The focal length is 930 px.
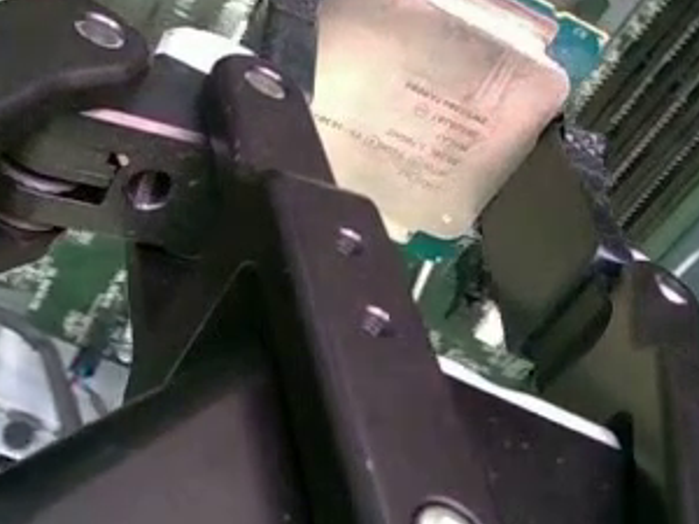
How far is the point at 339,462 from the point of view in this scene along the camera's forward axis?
6.6 cm

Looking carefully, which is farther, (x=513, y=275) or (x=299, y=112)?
(x=513, y=275)

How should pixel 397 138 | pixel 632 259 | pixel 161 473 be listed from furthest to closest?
pixel 397 138
pixel 632 259
pixel 161 473

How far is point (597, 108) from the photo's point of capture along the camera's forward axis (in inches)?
8.74

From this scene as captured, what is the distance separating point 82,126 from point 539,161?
7.9 centimetres

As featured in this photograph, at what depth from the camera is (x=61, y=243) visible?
0.258 meters

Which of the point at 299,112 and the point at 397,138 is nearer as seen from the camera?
the point at 299,112

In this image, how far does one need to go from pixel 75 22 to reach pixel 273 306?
4.4cm

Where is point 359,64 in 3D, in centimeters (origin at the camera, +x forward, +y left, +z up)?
(14.4, -0.2, 3.1)

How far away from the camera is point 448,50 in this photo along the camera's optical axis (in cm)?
14.1

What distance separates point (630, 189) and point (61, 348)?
0.169 m

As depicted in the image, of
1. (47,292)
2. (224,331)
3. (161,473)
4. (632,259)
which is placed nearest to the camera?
(161,473)

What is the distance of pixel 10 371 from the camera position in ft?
1.013

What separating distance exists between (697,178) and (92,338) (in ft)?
0.580

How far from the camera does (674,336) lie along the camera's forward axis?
4.39 inches

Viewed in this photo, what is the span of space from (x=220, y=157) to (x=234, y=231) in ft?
0.036

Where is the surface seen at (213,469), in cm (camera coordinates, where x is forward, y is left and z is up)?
(6.7, 1.0, -1.4)

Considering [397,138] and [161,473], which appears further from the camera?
[397,138]

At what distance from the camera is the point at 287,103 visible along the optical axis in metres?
0.106

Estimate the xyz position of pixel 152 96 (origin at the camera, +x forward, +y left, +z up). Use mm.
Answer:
(105, 23, 19)

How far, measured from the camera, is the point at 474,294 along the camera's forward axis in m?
0.244

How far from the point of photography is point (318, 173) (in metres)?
0.098
